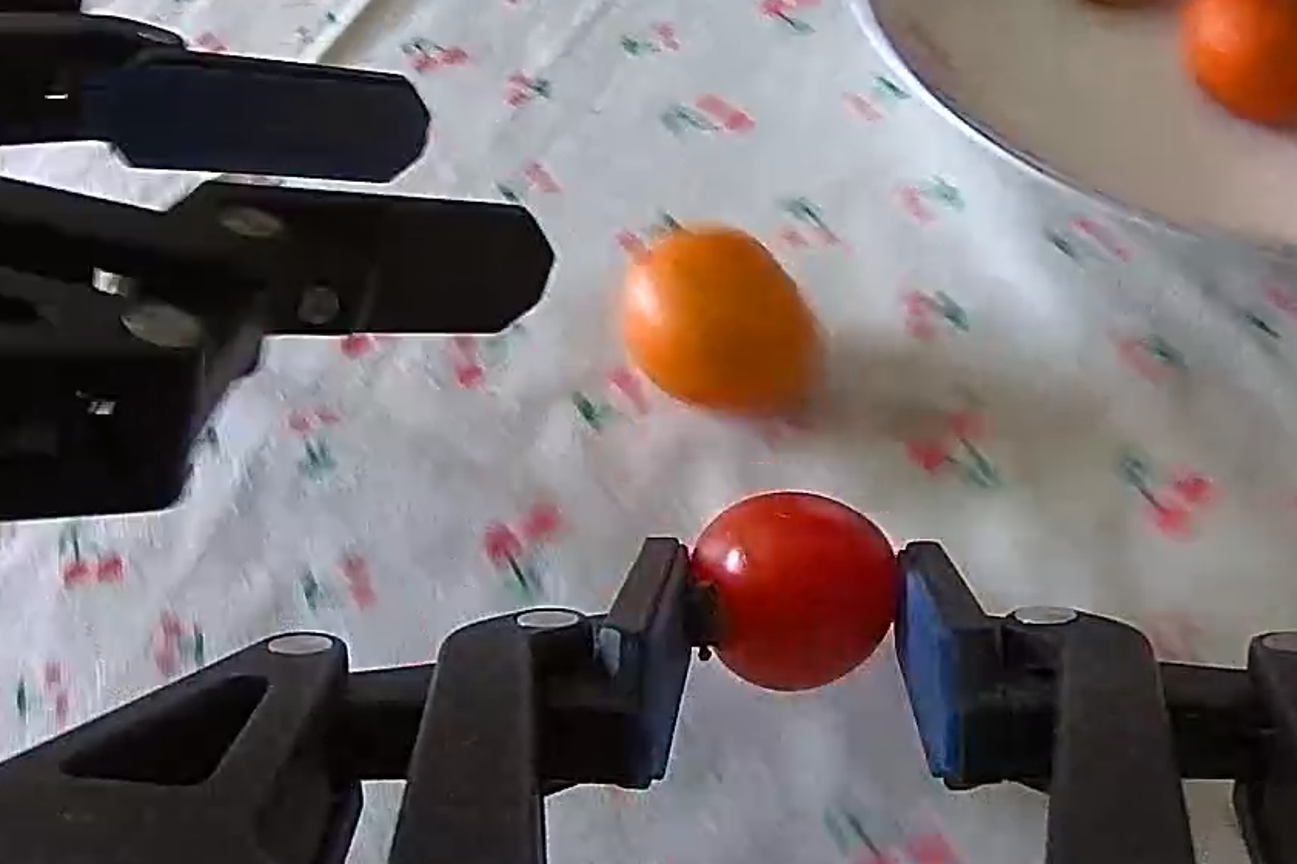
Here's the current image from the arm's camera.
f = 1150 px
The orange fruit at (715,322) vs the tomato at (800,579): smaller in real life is the tomato.
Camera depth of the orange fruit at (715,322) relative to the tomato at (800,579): farther.
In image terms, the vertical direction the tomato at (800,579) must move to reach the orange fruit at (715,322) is up.
